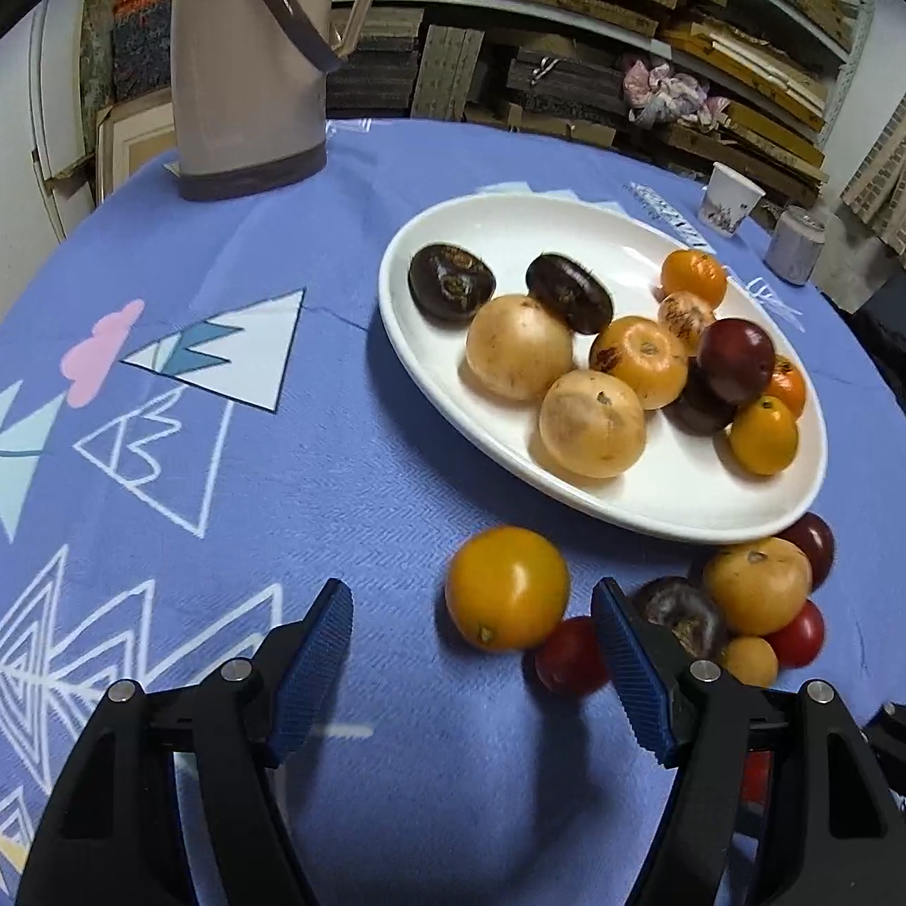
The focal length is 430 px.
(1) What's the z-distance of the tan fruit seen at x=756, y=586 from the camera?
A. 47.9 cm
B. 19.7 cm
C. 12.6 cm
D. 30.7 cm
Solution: C
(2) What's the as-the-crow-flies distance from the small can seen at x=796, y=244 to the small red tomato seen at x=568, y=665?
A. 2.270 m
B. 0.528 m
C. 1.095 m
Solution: B
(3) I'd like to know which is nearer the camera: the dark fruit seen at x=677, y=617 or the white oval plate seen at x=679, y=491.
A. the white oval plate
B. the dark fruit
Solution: B
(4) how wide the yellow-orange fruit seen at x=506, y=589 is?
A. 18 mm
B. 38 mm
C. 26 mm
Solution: B
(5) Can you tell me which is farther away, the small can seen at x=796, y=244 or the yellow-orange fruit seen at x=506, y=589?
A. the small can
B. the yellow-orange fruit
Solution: A
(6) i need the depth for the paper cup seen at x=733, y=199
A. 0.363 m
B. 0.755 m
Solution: A
